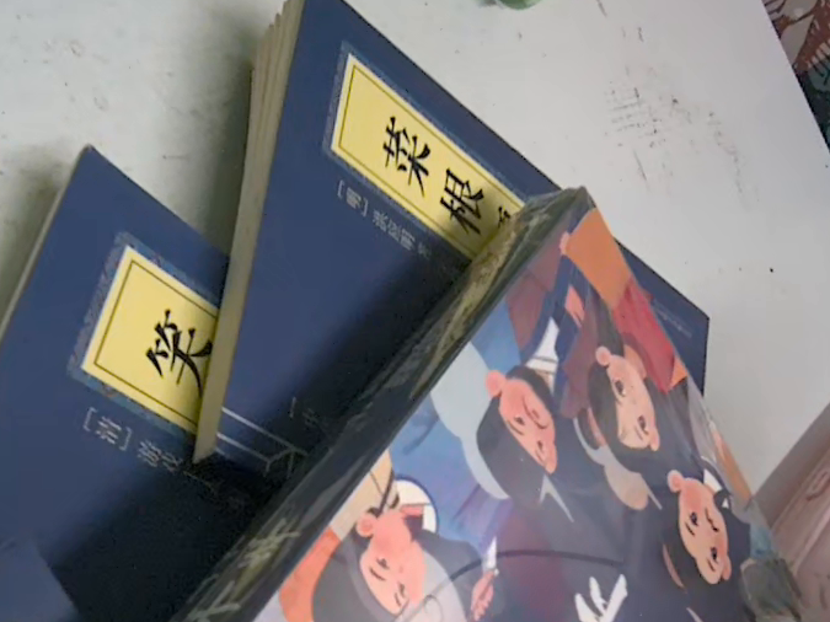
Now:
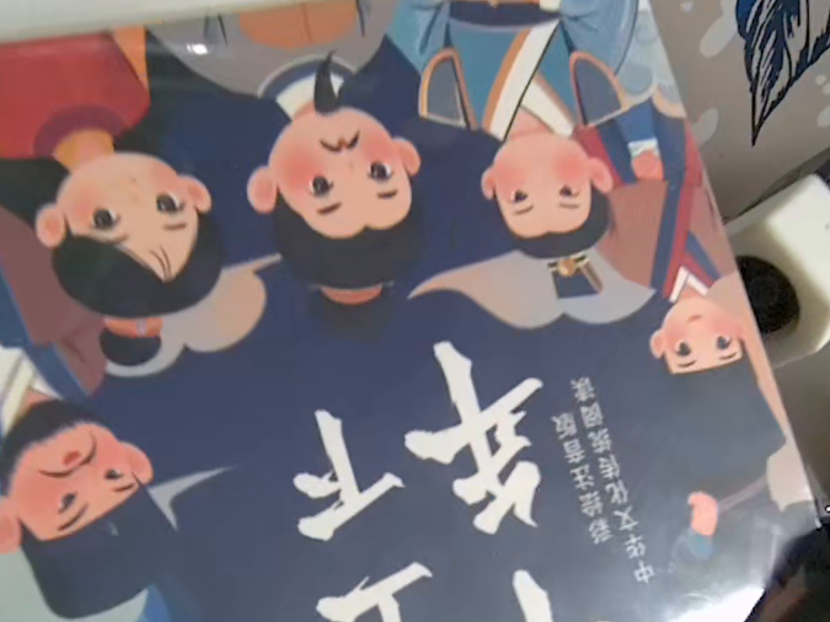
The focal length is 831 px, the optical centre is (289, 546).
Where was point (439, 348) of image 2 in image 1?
moved
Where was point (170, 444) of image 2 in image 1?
moved
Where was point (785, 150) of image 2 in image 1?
out of view
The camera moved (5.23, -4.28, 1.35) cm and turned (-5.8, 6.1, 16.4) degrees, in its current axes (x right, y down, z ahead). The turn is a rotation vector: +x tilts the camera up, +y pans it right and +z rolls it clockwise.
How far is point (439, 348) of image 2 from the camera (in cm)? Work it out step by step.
Same point in image 1: it moved, so can't triangulate
Estimated depth ≈ 15.9 cm
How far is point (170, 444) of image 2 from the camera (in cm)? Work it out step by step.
Same point in image 1: it moved, so can't triangulate
Estimated depth ≈ 14.3 cm
